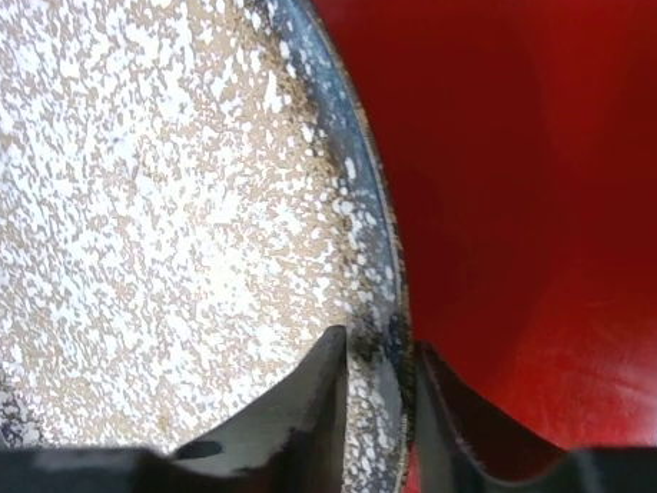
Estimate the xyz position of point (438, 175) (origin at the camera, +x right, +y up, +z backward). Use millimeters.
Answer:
(39, 25, -198)

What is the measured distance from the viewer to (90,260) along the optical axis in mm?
221

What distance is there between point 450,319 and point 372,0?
0.120 meters

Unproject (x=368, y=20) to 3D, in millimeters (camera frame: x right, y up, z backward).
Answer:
(15, 83, -210)

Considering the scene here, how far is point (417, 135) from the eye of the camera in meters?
0.202

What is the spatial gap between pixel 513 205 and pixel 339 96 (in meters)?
0.081

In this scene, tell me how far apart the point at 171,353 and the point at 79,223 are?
0.200 ft

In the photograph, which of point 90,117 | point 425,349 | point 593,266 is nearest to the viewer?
point 425,349

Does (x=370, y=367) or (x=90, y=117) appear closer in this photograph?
(x=370, y=367)

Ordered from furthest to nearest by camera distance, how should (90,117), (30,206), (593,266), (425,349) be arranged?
(30,206) → (90,117) → (593,266) → (425,349)

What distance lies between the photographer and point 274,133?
0.148 m

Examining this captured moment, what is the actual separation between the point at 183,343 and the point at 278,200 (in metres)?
0.074

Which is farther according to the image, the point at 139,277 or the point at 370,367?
the point at 139,277

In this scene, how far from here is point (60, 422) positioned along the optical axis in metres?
0.267

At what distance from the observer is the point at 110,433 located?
0.801ft

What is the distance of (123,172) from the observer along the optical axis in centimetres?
19.4

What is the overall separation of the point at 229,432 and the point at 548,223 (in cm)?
12.8

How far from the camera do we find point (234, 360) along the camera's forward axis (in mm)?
184

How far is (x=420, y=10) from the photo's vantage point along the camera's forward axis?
19.4 cm

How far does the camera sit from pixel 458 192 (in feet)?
0.633

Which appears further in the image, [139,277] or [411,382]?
[139,277]

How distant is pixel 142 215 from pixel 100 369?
8.1 cm

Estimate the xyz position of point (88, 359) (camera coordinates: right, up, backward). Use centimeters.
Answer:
(-10.0, -4.8, -24.1)
